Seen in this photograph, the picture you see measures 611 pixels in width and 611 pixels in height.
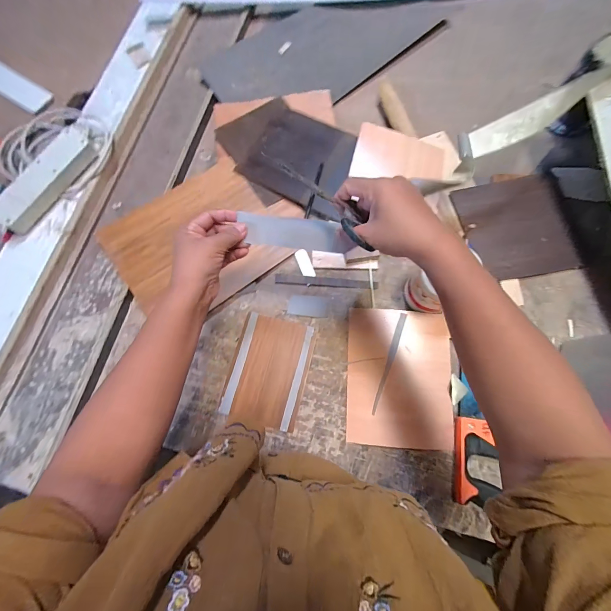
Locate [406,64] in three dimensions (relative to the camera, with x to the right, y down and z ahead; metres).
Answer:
(0.236, -0.564, 0.688)

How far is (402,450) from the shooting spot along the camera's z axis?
18.42 inches

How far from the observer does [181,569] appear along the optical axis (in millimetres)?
183

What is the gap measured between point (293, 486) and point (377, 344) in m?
0.288

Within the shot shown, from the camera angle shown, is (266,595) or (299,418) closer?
(266,595)

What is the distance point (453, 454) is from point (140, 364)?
0.465 meters

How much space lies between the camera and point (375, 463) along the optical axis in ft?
1.527

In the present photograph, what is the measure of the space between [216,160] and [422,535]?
2.240 ft

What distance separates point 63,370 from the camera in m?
0.510

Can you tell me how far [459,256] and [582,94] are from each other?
0.447 metres

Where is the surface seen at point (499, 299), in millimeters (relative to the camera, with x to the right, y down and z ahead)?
(168, -5, 255)

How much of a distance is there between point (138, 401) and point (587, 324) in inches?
27.04

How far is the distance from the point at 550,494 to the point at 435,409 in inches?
11.30

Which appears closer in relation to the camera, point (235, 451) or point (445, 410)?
point (235, 451)

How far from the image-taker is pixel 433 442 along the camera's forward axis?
469 mm

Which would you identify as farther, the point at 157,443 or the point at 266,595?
the point at 157,443

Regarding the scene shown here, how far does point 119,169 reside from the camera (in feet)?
1.966

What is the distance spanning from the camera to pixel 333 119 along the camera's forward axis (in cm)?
62.8

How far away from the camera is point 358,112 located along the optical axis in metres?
0.630

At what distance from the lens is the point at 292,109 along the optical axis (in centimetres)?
63.5

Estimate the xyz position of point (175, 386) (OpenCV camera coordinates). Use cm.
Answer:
(-14.1, 8.7, 32.0)

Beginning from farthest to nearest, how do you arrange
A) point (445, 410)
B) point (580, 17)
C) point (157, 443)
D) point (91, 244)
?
point (580, 17) > point (91, 244) > point (445, 410) > point (157, 443)

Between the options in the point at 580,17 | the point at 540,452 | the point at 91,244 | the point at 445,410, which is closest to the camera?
the point at 540,452
